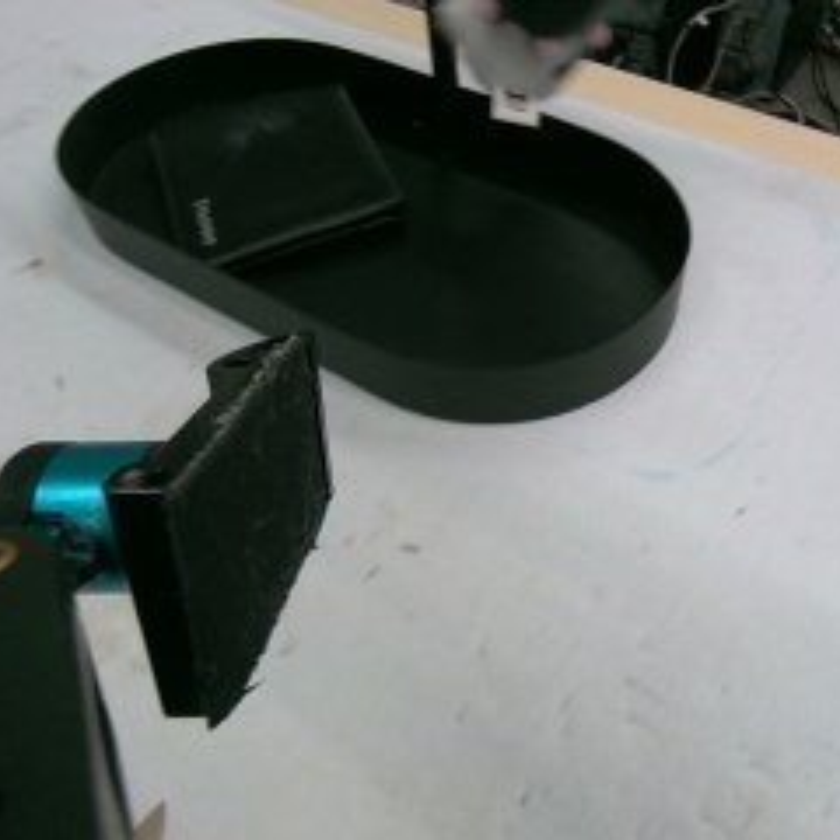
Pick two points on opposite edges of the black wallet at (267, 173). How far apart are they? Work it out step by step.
Real size ≈ 9.4 cm
Edges: (166, 202), (371, 144)
Size in pixels = √((371 − 166)² + (202 − 144)²) = 213 px
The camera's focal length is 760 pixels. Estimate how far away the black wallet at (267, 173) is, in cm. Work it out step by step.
Depth = focal length × real size / size in pixels = 760 × 9.4 / 213 = 33.5 cm
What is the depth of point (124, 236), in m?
0.309
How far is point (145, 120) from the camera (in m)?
0.385
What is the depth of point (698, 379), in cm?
28.5
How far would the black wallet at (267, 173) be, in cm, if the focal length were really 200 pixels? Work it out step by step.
Depth = focal length × real size / size in pixels = 200 × 9.4 / 213 = 8.8 cm
